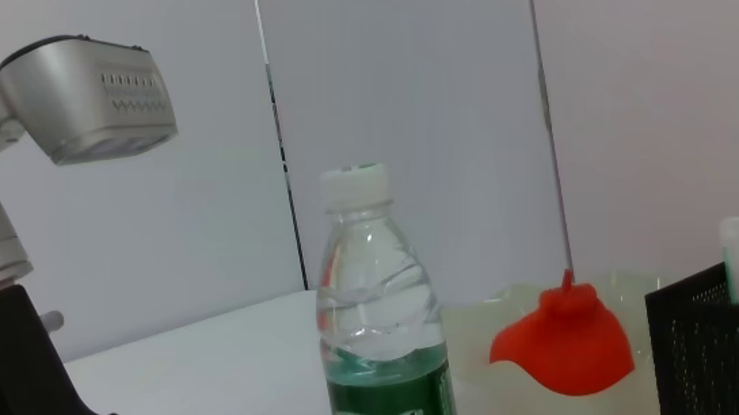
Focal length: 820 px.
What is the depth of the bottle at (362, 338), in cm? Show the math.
Real span ≈ 5.8 cm
Edges: (320, 345), (441, 326)
Apparent span = √((441 - 320)² + (345 - 326)²) = 122 px
Depth = focal length · real span / apparent span = 820 · 5.8 / 122 = 39.0 cm
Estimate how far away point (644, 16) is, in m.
0.573
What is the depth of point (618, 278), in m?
0.593
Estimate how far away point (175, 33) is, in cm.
91.9
